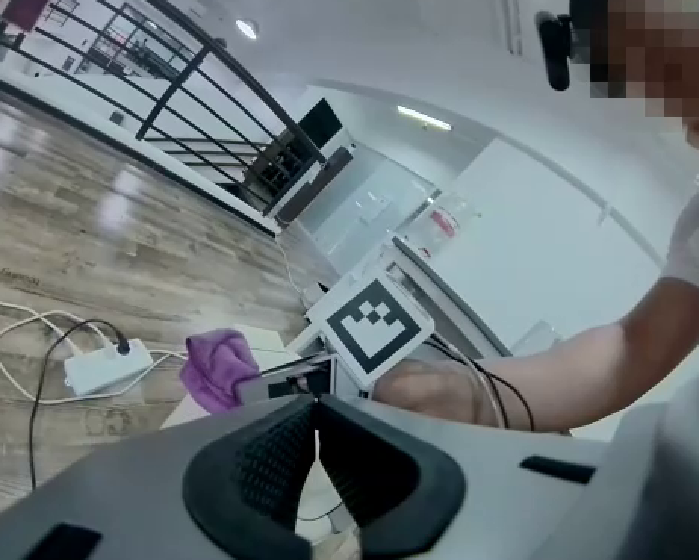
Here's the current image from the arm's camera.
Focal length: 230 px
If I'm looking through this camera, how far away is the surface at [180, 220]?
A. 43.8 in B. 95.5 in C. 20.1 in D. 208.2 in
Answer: A
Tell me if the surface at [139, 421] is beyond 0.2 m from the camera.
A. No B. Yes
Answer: B
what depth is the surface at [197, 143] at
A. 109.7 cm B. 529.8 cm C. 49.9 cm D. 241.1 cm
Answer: D
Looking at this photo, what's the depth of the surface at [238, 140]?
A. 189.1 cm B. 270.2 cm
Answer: B
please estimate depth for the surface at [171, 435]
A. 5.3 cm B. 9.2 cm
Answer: A
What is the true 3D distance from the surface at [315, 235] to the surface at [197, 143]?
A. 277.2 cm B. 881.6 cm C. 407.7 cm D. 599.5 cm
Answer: A
